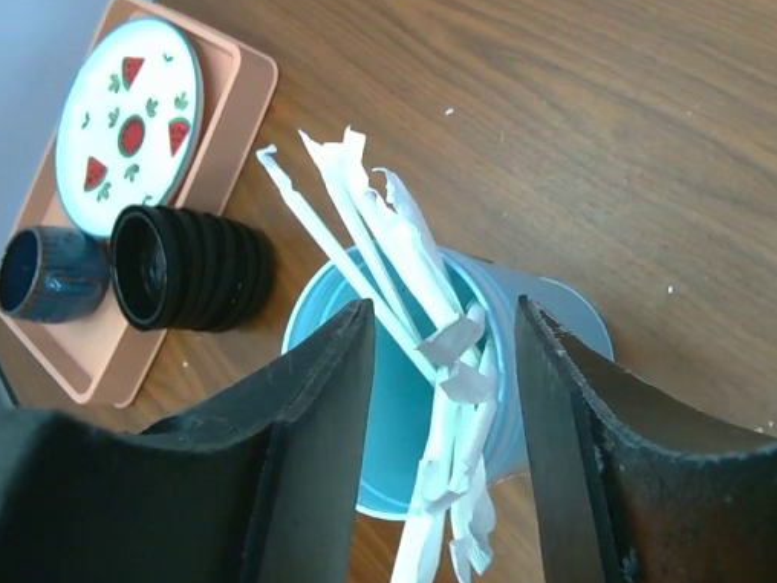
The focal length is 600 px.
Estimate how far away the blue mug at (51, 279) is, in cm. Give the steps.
True size ≈ 8.4 cm
Opposite edges: (44, 323), (61, 226)
Apparent size = √((61 − 44)² + (323 − 226)²) = 98 px
Depth = focal length × true size / apparent size = 600 × 8.4 / 98 = 51.4 cm
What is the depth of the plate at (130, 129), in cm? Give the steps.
True size ≈ 20.5 cm
Opposite edges: (102, 236), (157, 18)
Apparent size = √((157 − 102)² + (236 − 18)²) = 225 px
Depth = focal length × true size / apparent size = 600 × 20.5 / 225 = 54.7 cm
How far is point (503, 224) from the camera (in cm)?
39.0
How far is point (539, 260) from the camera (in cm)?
37.5
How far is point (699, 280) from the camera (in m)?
0.33
